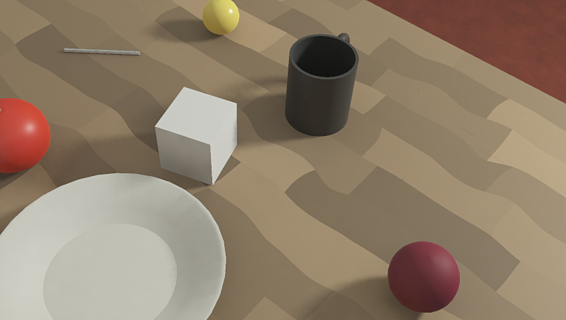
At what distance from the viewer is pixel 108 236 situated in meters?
0.537

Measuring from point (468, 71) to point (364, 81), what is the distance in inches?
4.93

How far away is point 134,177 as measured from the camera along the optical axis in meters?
0.556

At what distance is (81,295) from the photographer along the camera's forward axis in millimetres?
500

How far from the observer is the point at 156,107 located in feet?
2.126

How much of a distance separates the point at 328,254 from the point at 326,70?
0.205 m

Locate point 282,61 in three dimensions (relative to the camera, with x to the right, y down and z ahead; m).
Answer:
(0.000, -0.112, 0.706)

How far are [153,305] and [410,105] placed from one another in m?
0.344

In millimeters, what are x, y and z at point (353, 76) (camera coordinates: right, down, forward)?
(67, -80, 591)

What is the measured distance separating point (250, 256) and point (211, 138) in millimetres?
109

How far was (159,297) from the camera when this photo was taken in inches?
19.78

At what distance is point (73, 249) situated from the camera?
0.527 m

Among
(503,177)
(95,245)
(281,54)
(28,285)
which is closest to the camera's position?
(28,285)

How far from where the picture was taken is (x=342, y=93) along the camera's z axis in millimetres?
595

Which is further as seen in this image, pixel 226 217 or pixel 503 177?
pixel 503 177

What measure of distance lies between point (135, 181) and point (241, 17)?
289 millimetres

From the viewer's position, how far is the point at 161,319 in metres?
0.487

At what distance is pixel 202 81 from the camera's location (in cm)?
67.7

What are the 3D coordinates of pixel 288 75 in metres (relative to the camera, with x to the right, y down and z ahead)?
(0.006, -0.083, 0.606)

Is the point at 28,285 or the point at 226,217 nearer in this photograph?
the point at 28,285

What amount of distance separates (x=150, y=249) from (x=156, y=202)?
4.4cm

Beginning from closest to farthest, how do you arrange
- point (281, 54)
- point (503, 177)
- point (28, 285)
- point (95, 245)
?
point (28, 285), point (95, 245), point (503, 177), point (281, 54)

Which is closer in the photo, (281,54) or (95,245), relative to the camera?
(95,245)
